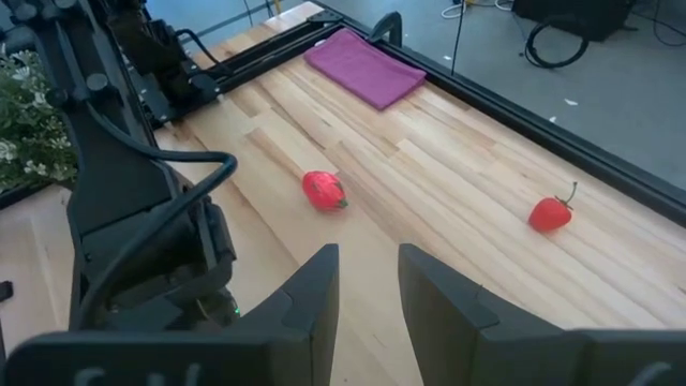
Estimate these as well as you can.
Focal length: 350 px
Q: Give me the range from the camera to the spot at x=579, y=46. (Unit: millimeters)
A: Around 2019 millimeters.
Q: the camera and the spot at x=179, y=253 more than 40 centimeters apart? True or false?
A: False.
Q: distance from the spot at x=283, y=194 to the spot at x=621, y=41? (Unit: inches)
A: Around 97.8 inches.
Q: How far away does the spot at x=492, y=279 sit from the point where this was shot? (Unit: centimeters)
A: Around 40.9 centimeters.
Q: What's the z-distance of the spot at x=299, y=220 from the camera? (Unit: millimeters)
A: Around 482 millimeters.
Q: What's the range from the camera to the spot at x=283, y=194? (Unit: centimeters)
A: Around 51.1 centimeters.
